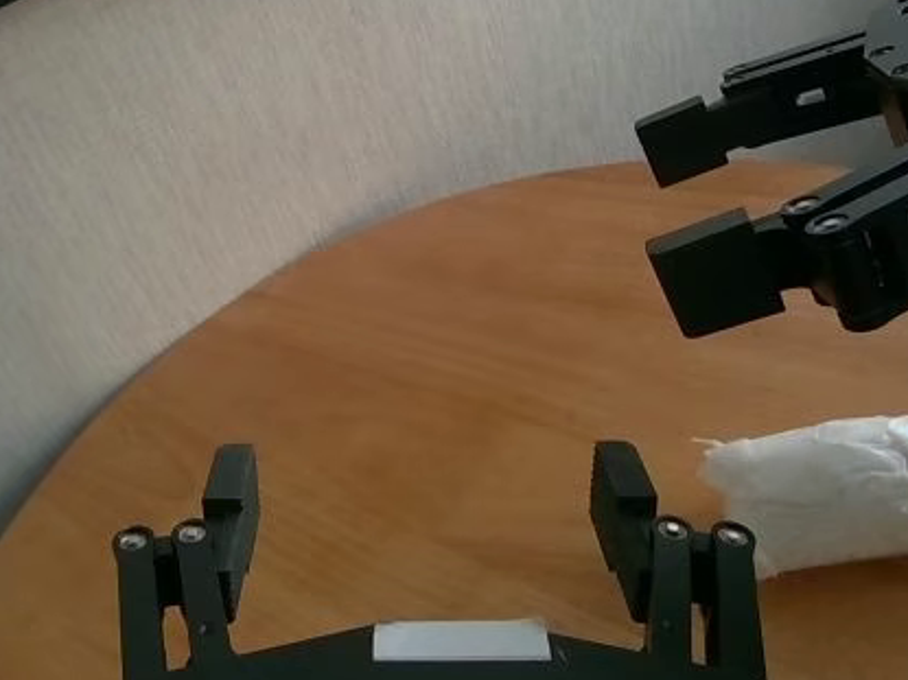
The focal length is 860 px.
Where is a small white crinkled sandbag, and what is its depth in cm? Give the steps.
Position in the image: (865, 488)
Endpoints: (888, 419), (903, 554)
Span in the image = sqrt((903 - 888)^2 + (554 - 419)^2) = 136 px
True span: about 4.6 cm
Distance from the camera = focal length * true span / span in the image = 860 * 4.6 / 136 = 29.1 cm
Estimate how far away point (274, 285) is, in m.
0.585
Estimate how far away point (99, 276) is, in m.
0.527
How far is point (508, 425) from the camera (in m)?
0.418
